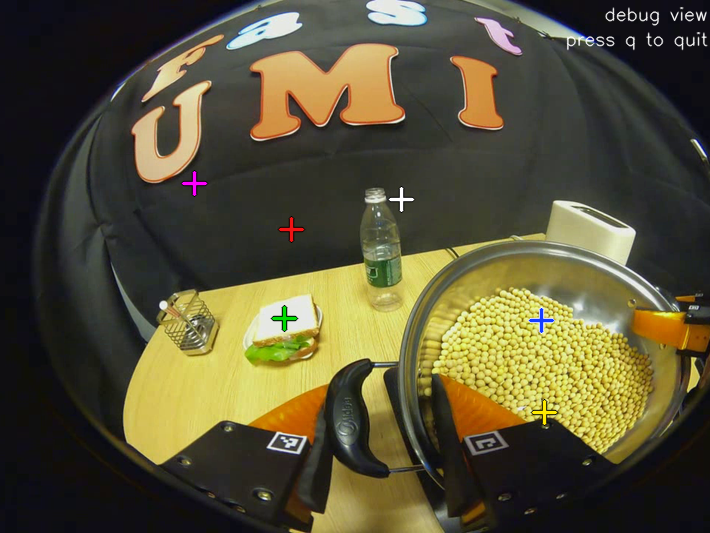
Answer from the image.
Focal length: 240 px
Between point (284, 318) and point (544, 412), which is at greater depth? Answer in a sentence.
I'd go with point (284, 318).
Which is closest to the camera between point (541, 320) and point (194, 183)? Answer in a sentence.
The closer one is point (541, 320).
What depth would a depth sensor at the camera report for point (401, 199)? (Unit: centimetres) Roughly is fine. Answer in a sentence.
Point (401, 199) sits about 50 cm away.
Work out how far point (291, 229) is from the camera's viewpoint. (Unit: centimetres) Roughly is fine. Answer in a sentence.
I'd estimate 55 cm.
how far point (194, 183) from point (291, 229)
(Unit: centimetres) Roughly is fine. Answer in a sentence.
I get 31 cm.
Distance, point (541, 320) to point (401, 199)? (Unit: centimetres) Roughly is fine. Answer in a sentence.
I'd say 42 cm.
